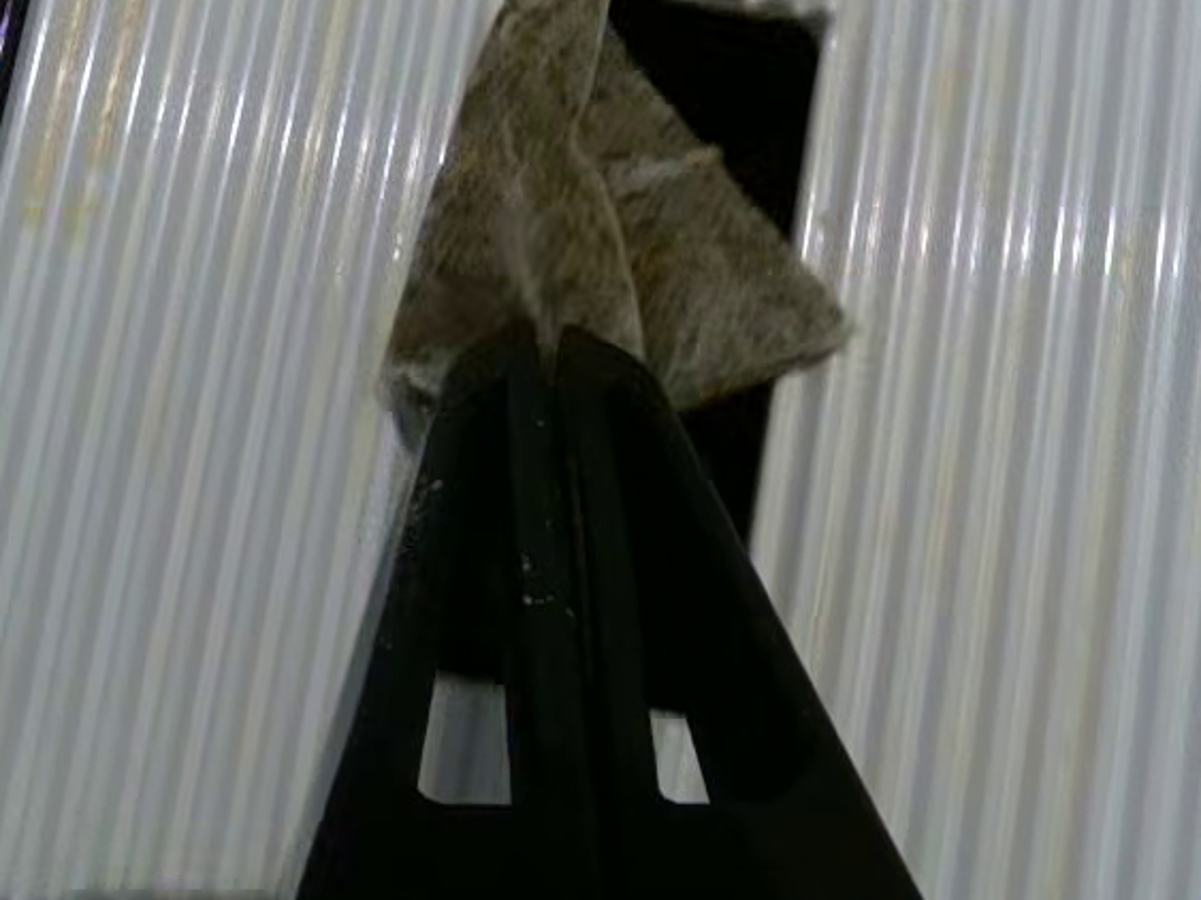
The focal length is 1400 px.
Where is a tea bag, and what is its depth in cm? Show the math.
Pixel: (587, 203)
Endpoints: (384, 357), (701, 141)
Size in pixels = √((701 - 384)² + (357 - 141)²) = 384 px
Physical size ≈ 3.8 cm
Depth = focal length × physical size / size in pixels = 1400 × 3.8 / 384 = 13.9 cm
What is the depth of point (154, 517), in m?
0.135
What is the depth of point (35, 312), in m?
0.137
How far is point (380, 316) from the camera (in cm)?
13.9
